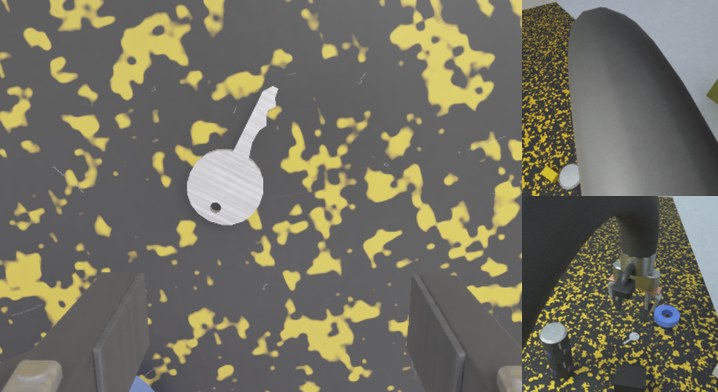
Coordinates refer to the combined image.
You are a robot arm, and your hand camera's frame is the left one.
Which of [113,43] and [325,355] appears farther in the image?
[325,355]

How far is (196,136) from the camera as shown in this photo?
0.606ft

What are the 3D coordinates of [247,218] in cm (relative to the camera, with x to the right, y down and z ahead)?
(-0.5, 0.8, 19.2)

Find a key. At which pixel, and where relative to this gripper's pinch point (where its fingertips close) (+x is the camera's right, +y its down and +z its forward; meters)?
(231, 173), offset (-0.014, -0.035, 0.058)

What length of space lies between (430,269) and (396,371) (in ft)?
0.141

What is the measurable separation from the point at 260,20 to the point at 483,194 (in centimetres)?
9.8

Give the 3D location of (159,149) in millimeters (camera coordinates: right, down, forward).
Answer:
(-35, -16, 186)

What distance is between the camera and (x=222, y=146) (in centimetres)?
18.5

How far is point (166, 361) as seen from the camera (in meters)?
0.207

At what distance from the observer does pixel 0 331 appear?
205 millimetres

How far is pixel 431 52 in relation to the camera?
17.6 cm

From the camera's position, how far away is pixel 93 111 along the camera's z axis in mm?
183

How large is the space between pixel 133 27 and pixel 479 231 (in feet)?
0.456

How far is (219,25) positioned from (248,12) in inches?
0.41

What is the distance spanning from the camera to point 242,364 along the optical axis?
0.207m

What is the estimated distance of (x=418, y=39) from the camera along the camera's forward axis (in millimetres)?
175
